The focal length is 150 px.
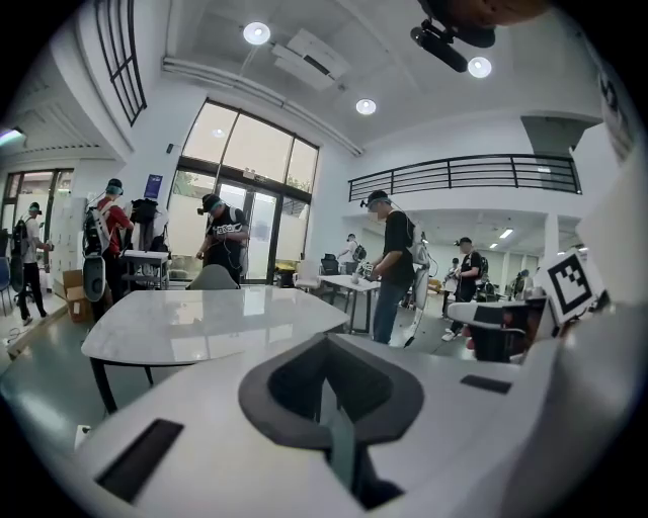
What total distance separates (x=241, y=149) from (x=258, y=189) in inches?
46.13

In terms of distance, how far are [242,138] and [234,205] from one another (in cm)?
186.1

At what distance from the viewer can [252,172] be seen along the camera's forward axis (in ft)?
10.972

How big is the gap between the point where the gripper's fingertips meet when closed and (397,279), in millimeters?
1297

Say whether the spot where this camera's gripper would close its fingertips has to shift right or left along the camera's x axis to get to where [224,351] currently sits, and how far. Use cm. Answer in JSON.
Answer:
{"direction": "left", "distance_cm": 33.2}

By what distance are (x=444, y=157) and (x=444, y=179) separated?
0.682m

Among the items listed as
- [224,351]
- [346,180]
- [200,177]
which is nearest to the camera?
[224,351]

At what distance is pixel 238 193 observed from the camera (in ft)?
10.812

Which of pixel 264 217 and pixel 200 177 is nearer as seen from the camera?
pixel 200 177

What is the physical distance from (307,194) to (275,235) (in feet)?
5.334

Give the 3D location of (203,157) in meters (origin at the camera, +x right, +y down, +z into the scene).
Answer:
(-2.741, -2.318, 2.562)

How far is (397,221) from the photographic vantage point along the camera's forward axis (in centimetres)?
119.6

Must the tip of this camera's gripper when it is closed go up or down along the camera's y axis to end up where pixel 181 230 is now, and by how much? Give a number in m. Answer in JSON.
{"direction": "up", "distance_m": 0.673}

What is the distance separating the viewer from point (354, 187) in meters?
5.004

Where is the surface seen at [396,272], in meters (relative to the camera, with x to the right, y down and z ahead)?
(0.625, 0.120, 1.231)

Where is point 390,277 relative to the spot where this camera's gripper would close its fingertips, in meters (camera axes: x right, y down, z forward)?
(0.576, 0.114, 1.154)

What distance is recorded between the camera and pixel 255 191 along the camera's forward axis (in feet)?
11.683

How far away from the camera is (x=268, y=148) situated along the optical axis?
11.691 ft

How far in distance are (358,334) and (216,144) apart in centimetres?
492.8

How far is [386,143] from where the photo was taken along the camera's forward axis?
164.73 inches

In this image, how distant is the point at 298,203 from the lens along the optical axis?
4.433m

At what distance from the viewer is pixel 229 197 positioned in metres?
3.173

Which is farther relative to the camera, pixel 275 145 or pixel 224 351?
pixel 275 145

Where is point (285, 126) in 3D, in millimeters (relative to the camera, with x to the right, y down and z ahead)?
(-1153, -3982, 3692)

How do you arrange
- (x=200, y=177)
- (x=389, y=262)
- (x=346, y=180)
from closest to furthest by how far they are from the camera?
(x=389, y=262) < (x=200, y=177) < (x=346, y=180)

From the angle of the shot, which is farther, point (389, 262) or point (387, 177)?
point (387, 177)

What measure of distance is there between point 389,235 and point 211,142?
4.326 m
